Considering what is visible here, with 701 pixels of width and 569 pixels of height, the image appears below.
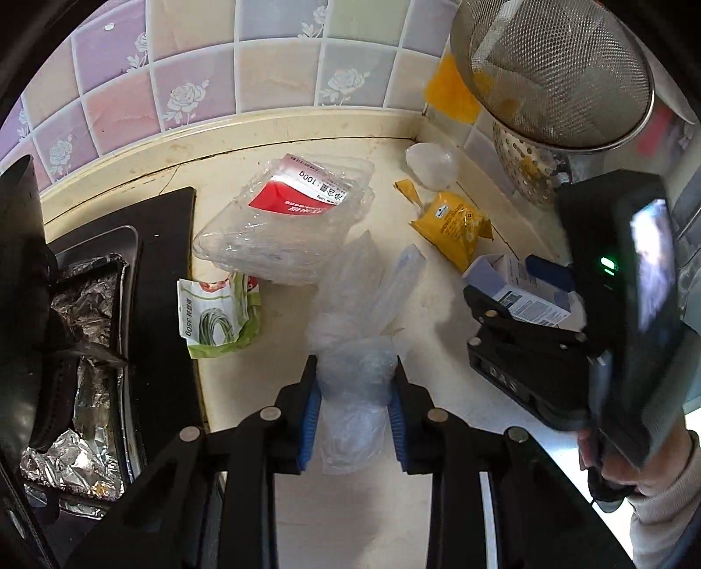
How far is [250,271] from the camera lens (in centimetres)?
17.9

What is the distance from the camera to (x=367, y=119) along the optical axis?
0.312 meters

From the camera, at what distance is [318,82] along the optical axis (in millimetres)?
252

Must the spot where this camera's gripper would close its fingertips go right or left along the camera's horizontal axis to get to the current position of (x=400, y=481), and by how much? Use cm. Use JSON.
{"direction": "right", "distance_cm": 3.3}

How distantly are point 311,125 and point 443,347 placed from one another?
0.303 meters

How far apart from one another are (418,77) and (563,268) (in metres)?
0.312

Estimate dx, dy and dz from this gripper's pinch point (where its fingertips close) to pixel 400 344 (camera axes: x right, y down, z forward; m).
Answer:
(0.038, 0.001, 0.062)

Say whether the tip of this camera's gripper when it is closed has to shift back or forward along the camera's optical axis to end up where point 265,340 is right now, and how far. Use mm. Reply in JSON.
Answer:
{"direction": "forward", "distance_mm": 48}

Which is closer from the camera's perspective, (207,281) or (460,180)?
(207,281)

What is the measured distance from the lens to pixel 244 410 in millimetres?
152

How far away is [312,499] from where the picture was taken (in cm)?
13.0

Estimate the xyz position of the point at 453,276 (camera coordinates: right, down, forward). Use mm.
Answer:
(94, -17, 232)

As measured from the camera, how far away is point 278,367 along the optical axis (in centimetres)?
17.1

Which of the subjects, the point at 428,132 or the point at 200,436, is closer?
the point at 200,436

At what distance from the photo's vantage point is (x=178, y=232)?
208 millimetres

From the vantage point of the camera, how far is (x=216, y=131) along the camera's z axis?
0.252 metres

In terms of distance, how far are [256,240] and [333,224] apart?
6.1 centimetres

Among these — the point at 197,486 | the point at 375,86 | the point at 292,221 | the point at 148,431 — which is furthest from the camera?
the point at 375,86

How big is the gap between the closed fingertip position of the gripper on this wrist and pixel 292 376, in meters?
0.057

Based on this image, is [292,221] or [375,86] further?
[375,86]

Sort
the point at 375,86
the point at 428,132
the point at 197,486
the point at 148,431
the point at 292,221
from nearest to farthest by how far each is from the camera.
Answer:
the point at 197,486, the point at 148,431, the point at 292,221, the point at 375,86, the point at 428,132

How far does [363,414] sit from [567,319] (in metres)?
0.240

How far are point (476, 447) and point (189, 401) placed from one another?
0.164m

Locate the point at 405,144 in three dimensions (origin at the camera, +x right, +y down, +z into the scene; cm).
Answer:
(8.3, -22.2, 34.6)

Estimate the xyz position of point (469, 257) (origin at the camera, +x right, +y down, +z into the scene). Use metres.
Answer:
(0.107, -0.034, 0.222)

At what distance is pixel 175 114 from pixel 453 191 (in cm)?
35.8

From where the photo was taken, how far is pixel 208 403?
0.150 m
